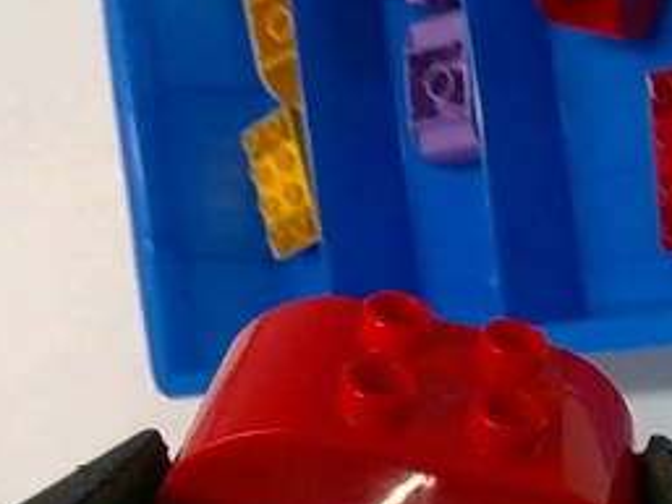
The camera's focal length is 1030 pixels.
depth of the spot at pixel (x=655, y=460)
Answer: 13 centimetres from the camera.
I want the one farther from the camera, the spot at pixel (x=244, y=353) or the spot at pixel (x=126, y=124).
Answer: Looks like the spot at pixel (x=126, y=124).
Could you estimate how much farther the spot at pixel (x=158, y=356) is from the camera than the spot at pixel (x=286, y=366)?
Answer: The spot at pixel (x=158, y=356) sits 32 centimetres further back.
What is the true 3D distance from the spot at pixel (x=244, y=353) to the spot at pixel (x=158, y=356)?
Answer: It's about 32 centimetres.
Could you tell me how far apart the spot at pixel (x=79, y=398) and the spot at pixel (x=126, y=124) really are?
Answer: Just about 24 centimetres.
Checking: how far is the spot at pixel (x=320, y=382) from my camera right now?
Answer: 13 centimetres, roughly.
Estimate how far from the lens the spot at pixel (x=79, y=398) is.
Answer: Roughly 65 centimetres.
